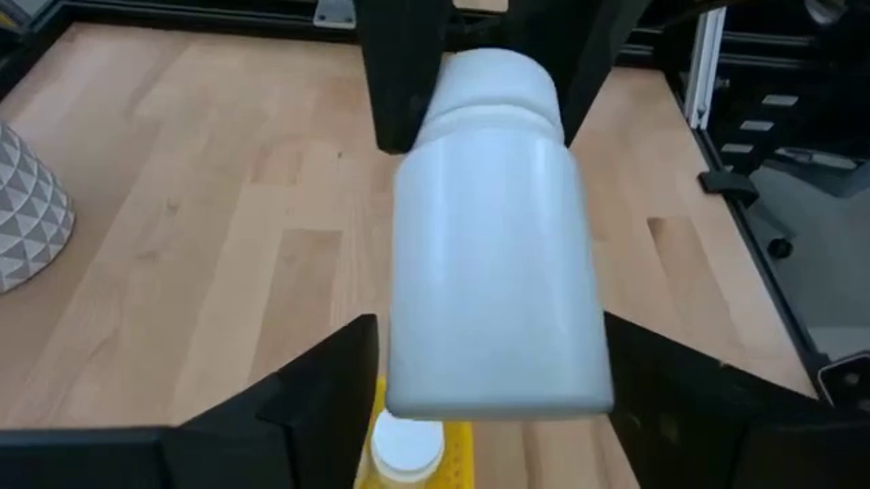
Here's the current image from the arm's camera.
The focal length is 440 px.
Input: Estimate the white bottle seen at [499, 344]'s real width, not how big it looks in the image. Tell me briefly.
Output: About 1.4 inches, judging by the image.
Input: From where this photo was taken, how far away is the white bottle seen at [499, 344]? Answer in a sentence.
Output: That's 2.5 inches.
